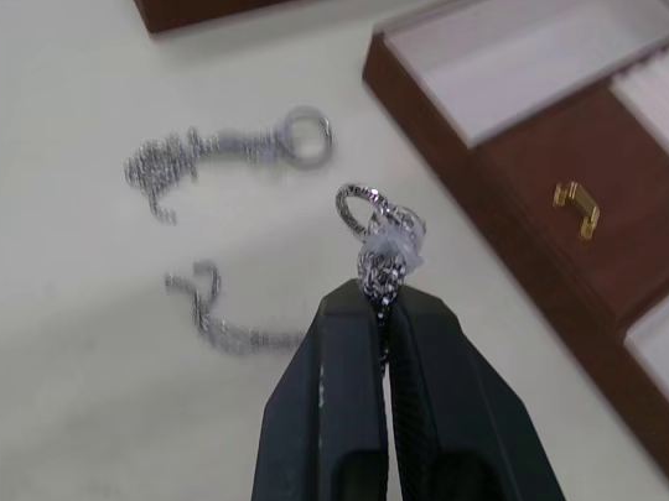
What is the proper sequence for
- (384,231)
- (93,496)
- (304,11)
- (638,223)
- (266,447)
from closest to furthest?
1. (266,447)
2. (384,231)
3. (93,496)
4. (638,223)
5. (304,11)

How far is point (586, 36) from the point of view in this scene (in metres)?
0.26

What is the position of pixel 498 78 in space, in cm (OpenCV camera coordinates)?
(8.1, -8.5, 24.0)

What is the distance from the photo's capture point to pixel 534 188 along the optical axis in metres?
0.18

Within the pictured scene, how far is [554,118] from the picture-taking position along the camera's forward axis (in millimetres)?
199

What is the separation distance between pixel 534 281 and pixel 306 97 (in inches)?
4.96

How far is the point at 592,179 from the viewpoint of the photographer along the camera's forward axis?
19.1cm

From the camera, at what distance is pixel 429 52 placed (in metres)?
0.24

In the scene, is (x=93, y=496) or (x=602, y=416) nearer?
(x=93, y=496)

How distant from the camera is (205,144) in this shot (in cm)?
20.2

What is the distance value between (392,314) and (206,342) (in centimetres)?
10.5

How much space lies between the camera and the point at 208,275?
0.18 m

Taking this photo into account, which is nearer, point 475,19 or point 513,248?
point 513,248

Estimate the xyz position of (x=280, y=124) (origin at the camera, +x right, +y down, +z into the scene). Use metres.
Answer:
(-0.024, -0.055, 0.211)

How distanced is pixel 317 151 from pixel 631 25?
199mm

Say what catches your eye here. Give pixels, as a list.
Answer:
- silvery chain (387,238)

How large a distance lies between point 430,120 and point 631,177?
0.09 meters

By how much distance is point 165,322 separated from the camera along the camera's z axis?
0.575ft
